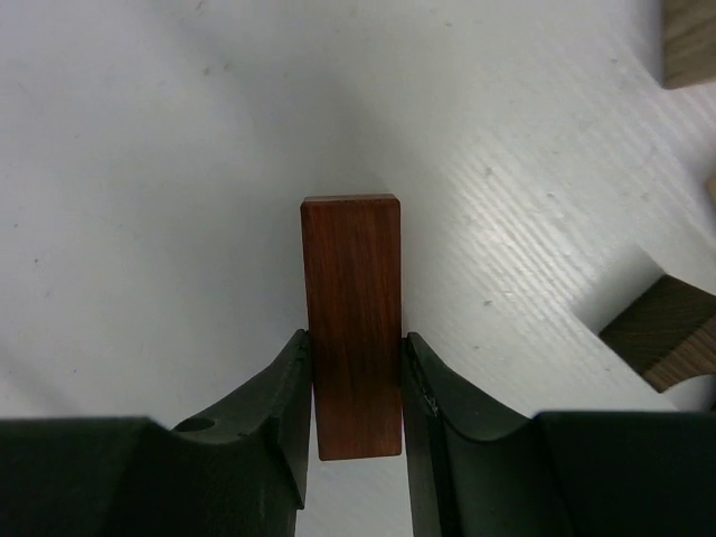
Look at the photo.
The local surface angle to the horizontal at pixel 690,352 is 3 degrees.
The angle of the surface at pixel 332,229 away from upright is 83 degrees.
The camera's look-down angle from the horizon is 75 degrees.
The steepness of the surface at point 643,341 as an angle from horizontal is 89 degrees.
